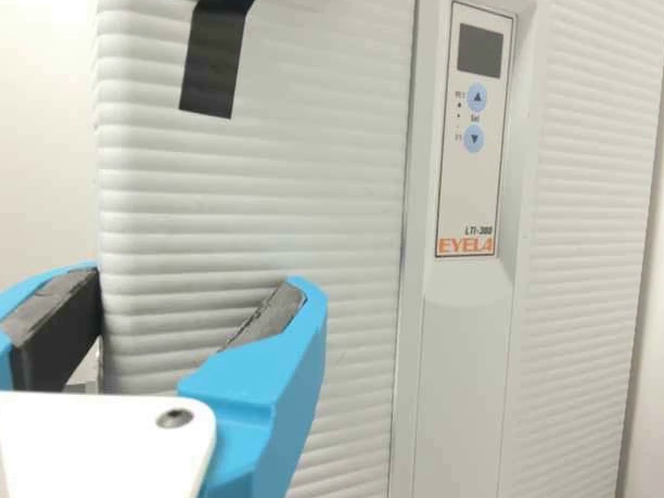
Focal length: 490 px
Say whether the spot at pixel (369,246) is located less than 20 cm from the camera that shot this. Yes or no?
Yes
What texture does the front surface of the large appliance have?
It has horizontal ridges running across it.
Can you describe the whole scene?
A blue gripper with dark pads on its jaws is in front of a large pale lab appliance. The appliance has a ribbed front and a vertical control panel with a dark display and two blue arrow buttons. A strip of black tape or similar material is at the upper left of the ribbed surface.
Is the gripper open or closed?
It is open.
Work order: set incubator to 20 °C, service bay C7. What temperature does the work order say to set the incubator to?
The work order says to set it to 20 °C.
